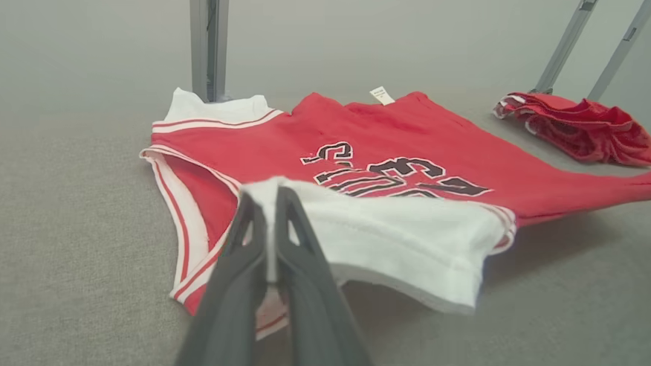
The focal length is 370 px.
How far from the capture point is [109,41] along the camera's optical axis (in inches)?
22.83

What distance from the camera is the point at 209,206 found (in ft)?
0.968

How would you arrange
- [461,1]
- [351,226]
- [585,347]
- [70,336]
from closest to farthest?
[351,226]
[70,336]
[585,347]
[461,1]

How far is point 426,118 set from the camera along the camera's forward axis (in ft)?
1.627

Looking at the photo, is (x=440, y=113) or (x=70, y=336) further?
(x=440, y=113)

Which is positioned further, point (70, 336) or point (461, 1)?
point (461, 1)

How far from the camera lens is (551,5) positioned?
3.232 feet

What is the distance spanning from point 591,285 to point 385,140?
0.219m

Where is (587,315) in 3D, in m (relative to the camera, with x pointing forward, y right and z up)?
(0.310, 0.197, -0.100)

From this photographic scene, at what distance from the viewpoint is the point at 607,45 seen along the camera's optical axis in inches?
41.44

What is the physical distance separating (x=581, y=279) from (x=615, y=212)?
135 millimetres

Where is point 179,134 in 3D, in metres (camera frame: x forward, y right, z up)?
(0.362, -0.151, 0.049)

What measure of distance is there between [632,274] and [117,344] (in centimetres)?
41.3

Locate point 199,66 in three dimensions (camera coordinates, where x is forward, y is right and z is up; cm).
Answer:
(69.1, -25.0, 23.1)

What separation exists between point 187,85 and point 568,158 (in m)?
0.638

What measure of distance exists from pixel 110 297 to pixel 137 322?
0.087ft

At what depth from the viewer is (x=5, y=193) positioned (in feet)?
0.903

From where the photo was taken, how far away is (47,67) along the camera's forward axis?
0.556 metres

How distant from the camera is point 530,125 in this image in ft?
1.745

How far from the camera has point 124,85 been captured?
0.641 meters

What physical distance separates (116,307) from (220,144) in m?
0.184

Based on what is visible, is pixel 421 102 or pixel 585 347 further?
pixel 421 102

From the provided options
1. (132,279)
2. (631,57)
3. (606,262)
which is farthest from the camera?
(631,57)
